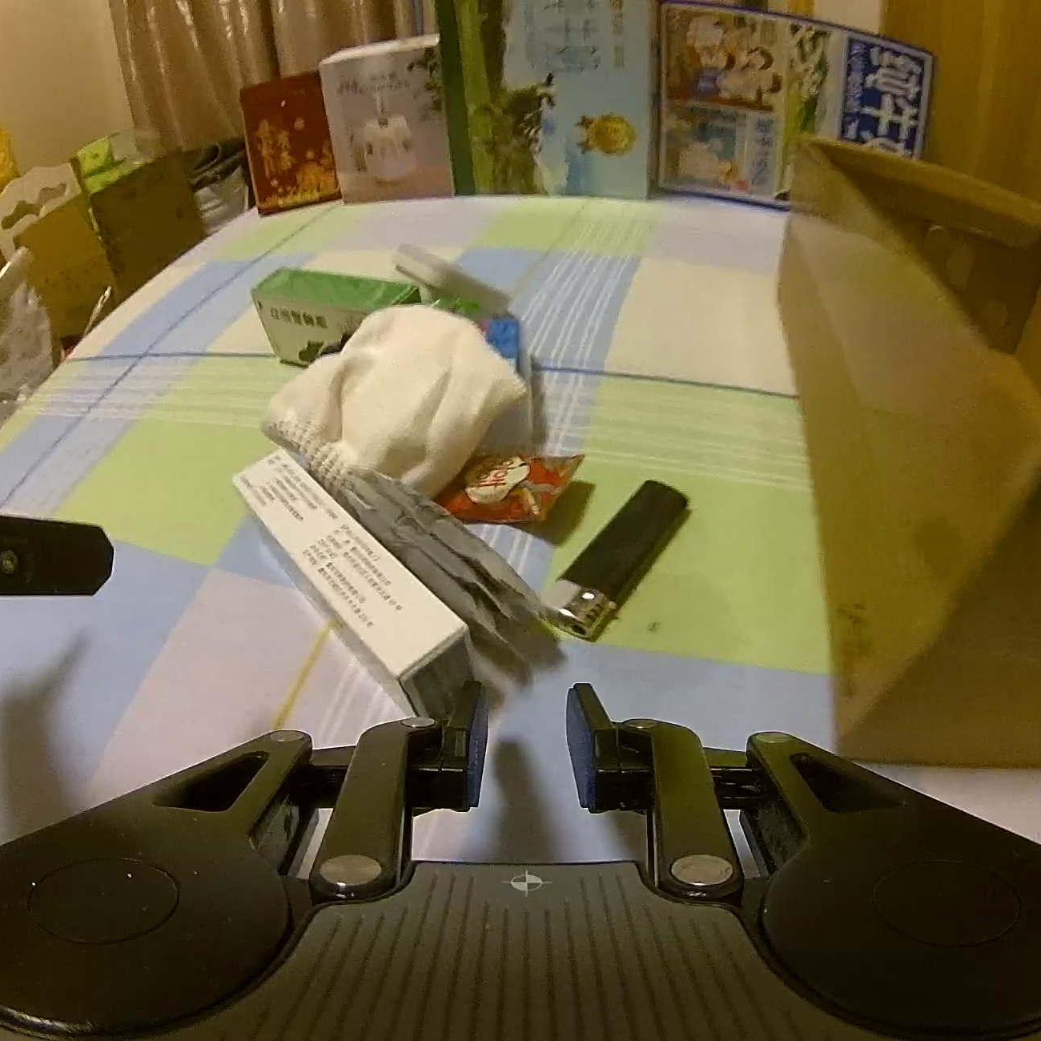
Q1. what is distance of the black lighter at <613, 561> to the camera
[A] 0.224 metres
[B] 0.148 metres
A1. [A] 0.224 metres

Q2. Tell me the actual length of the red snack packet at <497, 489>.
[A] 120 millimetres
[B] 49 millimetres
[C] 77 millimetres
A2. [B] 49 millimetres

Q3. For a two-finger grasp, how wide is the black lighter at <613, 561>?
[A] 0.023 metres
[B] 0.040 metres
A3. [A] 0.023 metres

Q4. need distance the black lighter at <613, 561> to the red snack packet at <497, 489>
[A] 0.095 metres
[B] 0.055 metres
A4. [B] 0.055 metres

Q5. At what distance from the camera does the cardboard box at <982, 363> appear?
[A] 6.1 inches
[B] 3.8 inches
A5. [B] 3.8 inches

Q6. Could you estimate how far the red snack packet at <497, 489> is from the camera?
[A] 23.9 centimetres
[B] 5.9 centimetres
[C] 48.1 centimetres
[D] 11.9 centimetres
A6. [A] 23.9 centimetres

